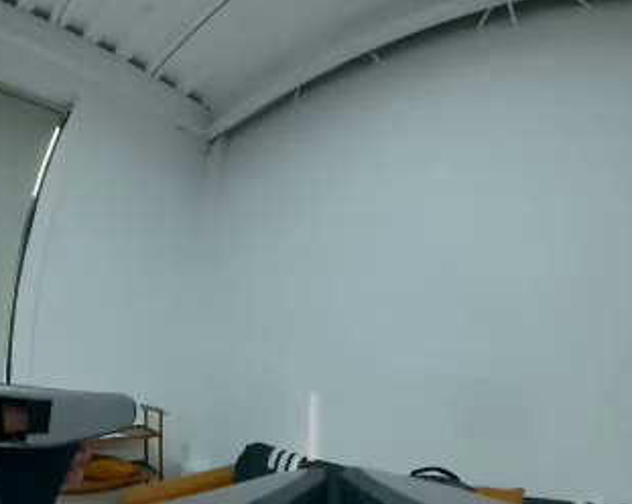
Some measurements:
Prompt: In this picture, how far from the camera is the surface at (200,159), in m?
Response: The camera is 2.37 meters from the surface at (200,159).

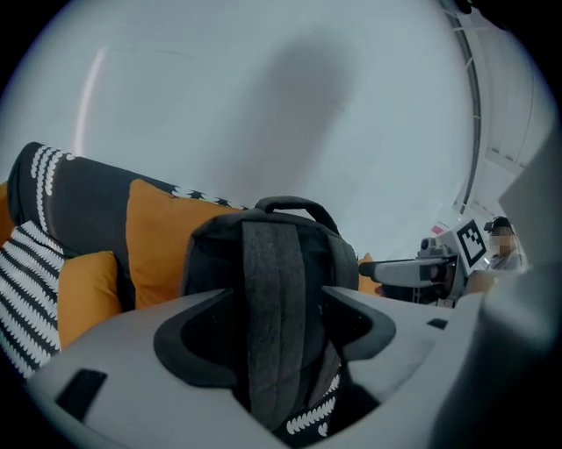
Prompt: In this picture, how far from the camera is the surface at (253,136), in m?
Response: The camera is 0.27 meters from the surface at (253,136).

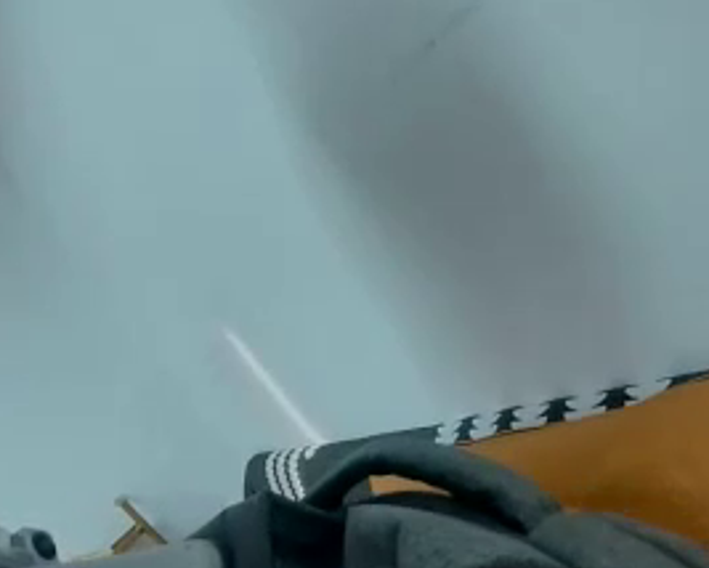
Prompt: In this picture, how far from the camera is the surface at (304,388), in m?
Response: The camera is 0.74 meters from the surface at (304,388).

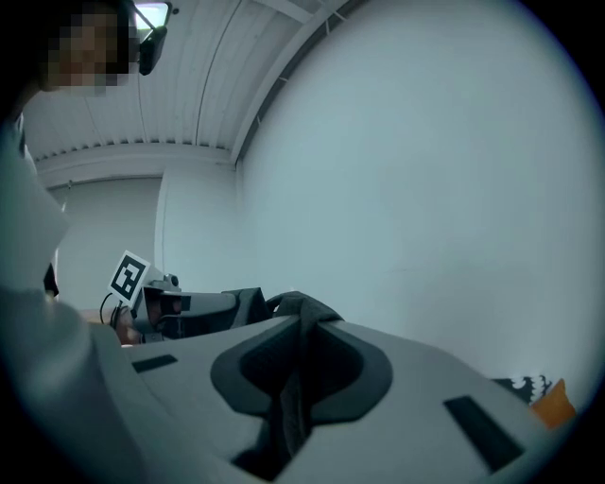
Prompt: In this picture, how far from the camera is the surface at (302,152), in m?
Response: The camera is 0.80 meters from the surface at (302,152).

